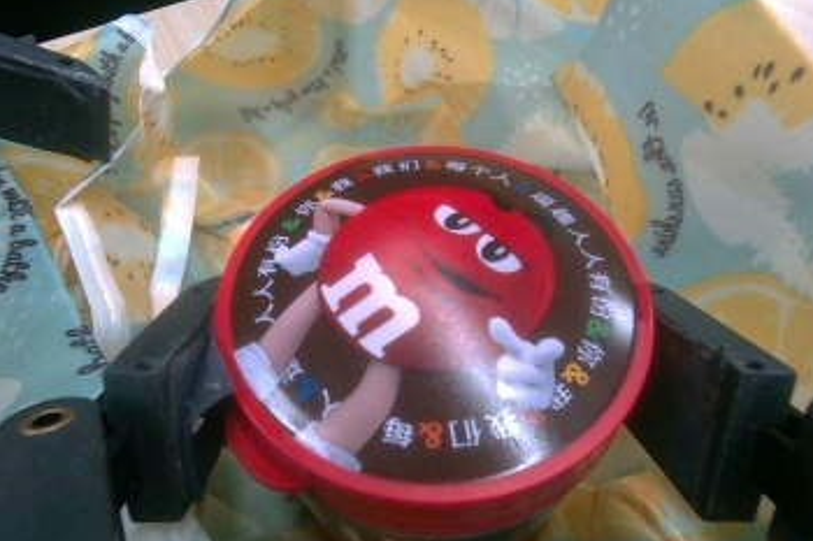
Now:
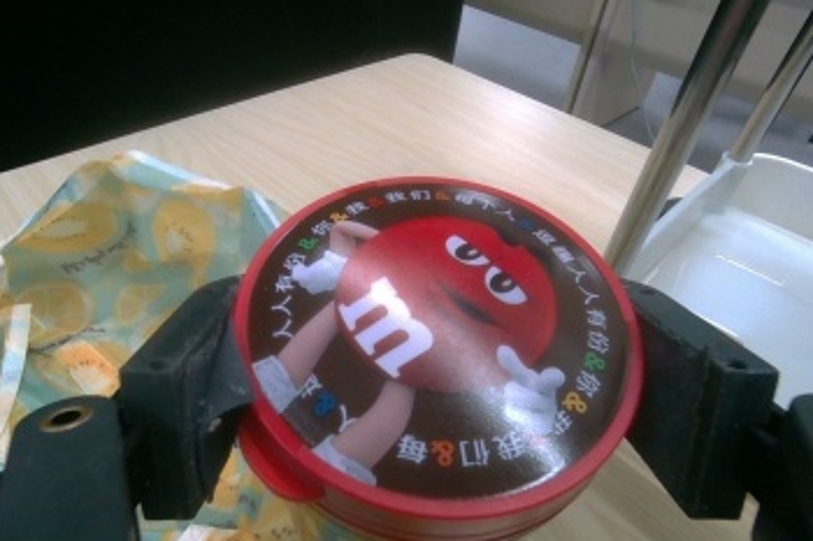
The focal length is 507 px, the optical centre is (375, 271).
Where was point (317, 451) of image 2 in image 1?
moved
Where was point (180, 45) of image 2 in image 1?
out of view
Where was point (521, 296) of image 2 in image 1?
moved
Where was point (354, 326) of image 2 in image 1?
moved
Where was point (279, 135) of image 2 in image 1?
out of view
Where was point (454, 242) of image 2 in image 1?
moved
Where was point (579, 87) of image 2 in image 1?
out of view
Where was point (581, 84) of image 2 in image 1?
out of view
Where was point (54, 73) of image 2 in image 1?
out of view
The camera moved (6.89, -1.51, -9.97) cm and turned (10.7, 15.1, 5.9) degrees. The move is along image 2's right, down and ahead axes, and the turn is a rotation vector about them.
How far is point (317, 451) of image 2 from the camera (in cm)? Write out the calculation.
Same point in image 1: it moved, so can't triangulate
Depth ≈ 6.7 cm
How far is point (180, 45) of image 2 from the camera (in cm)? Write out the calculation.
Same point in image 1: out of view, so can't triangulate
Depth ≈ 92.9 cm
